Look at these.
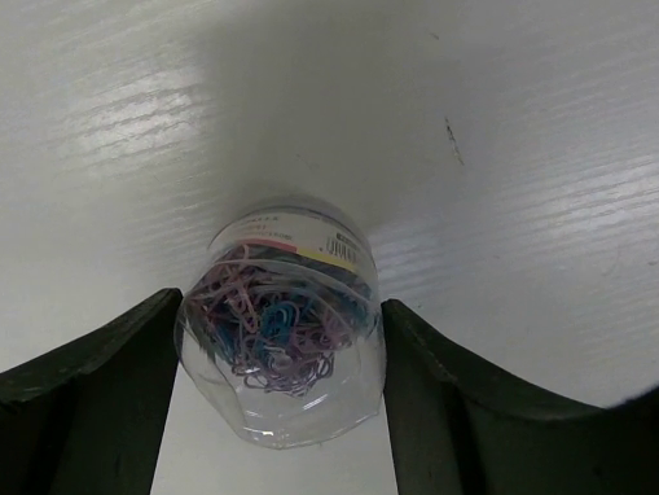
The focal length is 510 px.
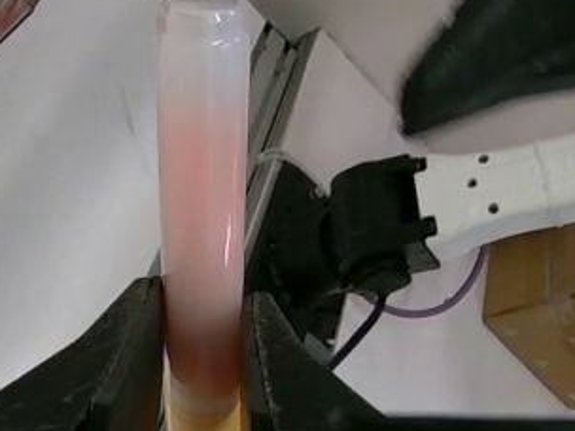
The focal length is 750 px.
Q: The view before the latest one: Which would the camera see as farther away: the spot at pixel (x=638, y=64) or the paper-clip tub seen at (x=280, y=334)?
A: spot at pixel (x=638, y=64)
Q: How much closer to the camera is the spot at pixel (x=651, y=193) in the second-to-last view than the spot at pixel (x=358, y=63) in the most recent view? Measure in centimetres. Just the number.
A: 64.4
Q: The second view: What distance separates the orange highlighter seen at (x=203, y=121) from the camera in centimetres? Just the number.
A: 11.5
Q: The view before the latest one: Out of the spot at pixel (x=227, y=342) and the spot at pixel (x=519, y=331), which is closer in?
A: spot at pixel (x=227, y=342)
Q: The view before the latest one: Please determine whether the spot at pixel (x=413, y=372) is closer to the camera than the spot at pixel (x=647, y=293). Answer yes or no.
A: Yes
